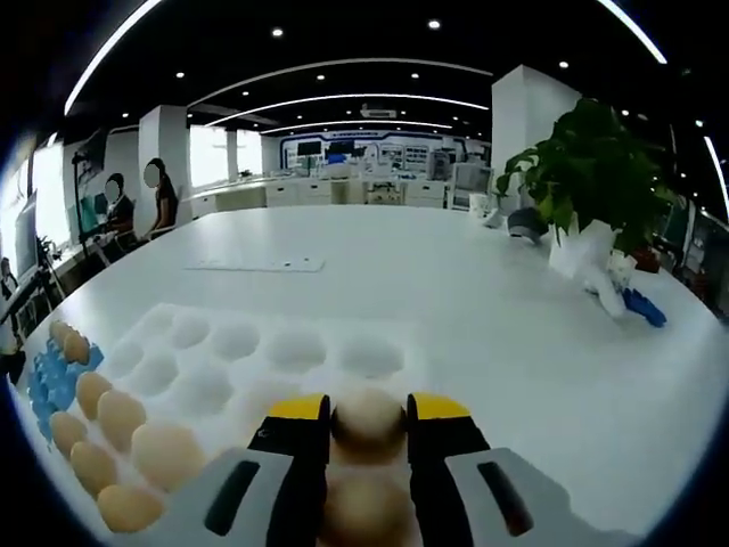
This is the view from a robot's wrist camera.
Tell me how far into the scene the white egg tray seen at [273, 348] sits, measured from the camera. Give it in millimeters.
169 millimeters
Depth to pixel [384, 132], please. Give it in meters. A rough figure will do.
5.76 meters
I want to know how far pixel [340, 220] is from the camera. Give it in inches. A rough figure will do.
26 inches
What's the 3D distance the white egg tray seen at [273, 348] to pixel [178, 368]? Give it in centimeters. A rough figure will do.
8 centimeters
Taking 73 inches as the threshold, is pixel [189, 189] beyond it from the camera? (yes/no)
yes
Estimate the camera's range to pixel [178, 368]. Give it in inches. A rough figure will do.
5 inches
